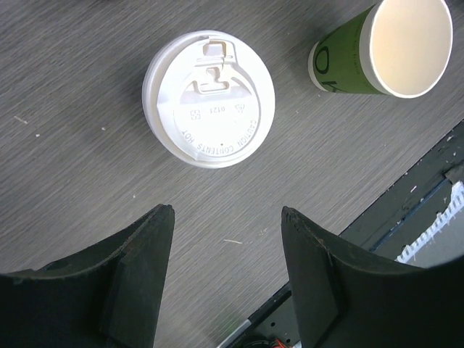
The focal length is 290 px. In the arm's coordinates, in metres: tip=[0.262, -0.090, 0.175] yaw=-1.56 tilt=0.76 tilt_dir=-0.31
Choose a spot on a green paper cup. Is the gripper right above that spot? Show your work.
Green paper cup: at (392, 51)
Going straight down, the gripper lands at: (183, 167)
Offset right in the image ≈ 0.149 m
Offset up in the image ≈ 0.102 m
Image right, in the arm's axes = (cos(yaw), sin(yaw)) = (cos(-1.56), sin(-1.56)) = (0.011, -1.000)
Image up, in the arm's axes = (-sin(yaw), cos(yaw)) = (1.000, 0.011)
Move = offset right × image right + offset up × image up = 0.149 × (0.011, -1.000) + 0.102 × (1.000, 0.011) = (0.104, -0.148) m
New position = tip + move = (0.262, -0.090) + (0.104, -0.148) = (0.366, -0.238) m
Length of the move = √(0.104² + (-0.148)²) = 0.181 m
Lined up (within 0.02 m)? 0.181 ≥ 0.02, so no
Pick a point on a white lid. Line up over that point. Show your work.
White lid: at (208, 96)
Going straight down, the gripper lands at: (183, 167)
Offset right in the image ≈ 0.001 m
Offset up in the image ≈ 0.062 m
Image right, in the arm's axes = (cos(yaw), sin(yaw)) = (cos(-1.56), sin(-1.56)) = (0.011, -1.000)
Image up, in the arm's axes = (-sin(yaw), cos(yaw)) = (1.000, 0.011)
Move = offset right × image right + offset up × image up = 0.001 × (0.011, -1.000) + 0.062 × (1.000, 0.011) = (0.062, 0.000) m
New position = tip + move = (0.262, -0.090) + (0.062, 0.000) = (0.324, -0.090) m
Length of the move = √(0.062² + 0.000²) = 0.062 m
Lined up to begin with (within 0.02 m)? 0.062 ≥ 0.02, so no
